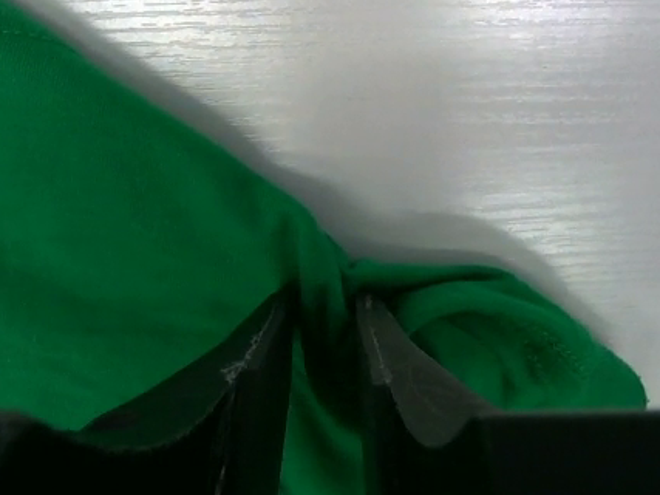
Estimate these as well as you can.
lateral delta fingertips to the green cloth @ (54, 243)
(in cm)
Looks like 6.6 centimetres to the left.
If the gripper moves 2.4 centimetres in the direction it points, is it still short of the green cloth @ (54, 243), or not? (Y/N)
N
